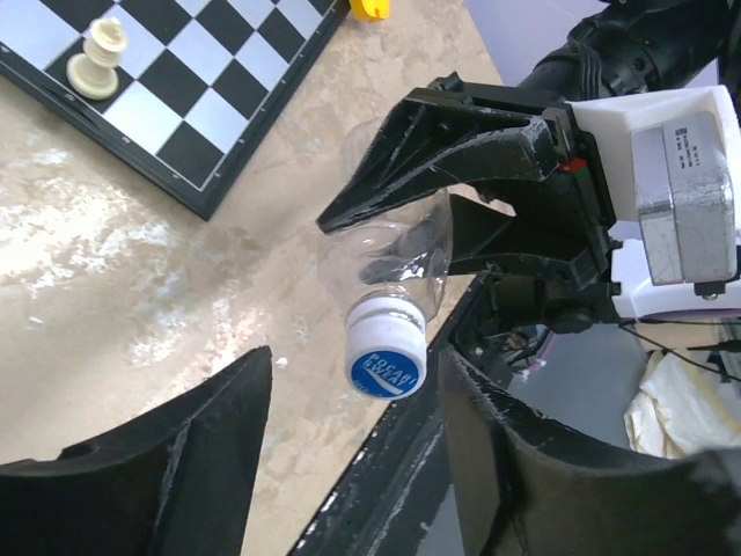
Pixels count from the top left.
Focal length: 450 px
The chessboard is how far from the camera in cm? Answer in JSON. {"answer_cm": 32.5}
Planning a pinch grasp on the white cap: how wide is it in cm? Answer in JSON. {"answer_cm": 2.9}
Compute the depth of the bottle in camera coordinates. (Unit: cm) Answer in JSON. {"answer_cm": 18.3}
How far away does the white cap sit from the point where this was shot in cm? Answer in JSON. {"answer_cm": 15.5}
